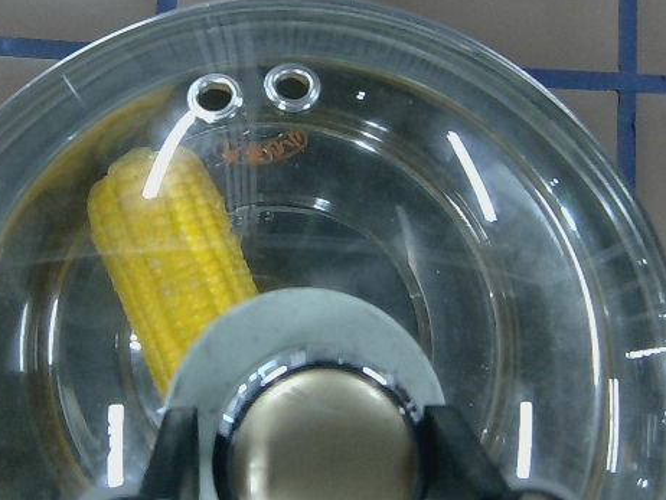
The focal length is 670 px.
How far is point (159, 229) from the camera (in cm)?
23.2
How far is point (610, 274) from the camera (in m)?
0.209
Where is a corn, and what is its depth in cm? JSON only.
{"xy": [170, 251], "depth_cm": 23.3}
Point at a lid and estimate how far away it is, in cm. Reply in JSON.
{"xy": [352, 185], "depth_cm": 25.8}
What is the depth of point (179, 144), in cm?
22.9
